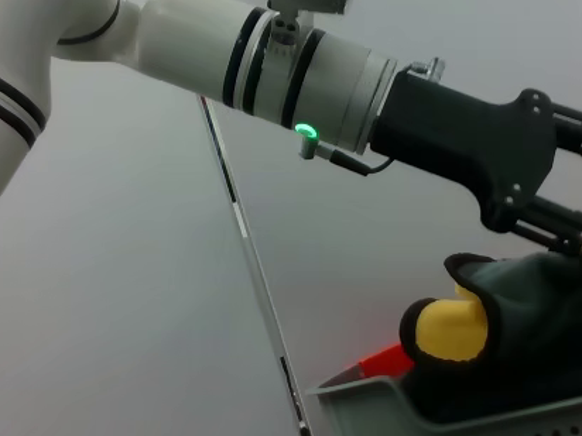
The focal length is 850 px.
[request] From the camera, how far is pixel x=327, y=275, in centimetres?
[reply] 74.4
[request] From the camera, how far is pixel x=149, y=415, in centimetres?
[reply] 70.0
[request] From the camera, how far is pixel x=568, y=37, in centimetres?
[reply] 78.5
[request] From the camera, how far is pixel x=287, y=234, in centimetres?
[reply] 74.3
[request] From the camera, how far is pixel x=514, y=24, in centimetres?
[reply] 77.8
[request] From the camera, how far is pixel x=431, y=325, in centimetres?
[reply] 50.8
